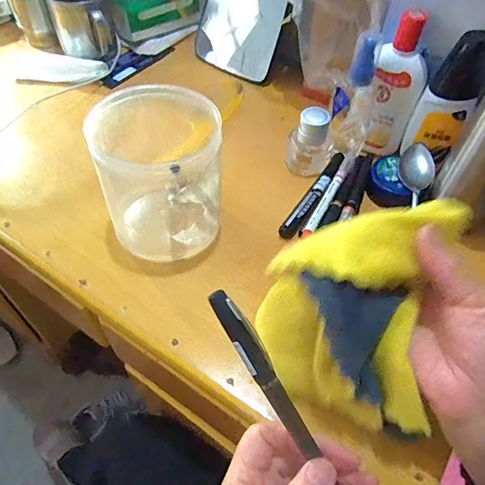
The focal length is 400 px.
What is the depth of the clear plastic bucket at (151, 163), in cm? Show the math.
Endpoints: (151, 84), (151, 262)
Actual size: about 17.2 cm
Apparent size = 262 - 84 = 178 px
Depth = focal length * actual size / apparent size = 400 * 17.2 / 178 = 38.7 cm
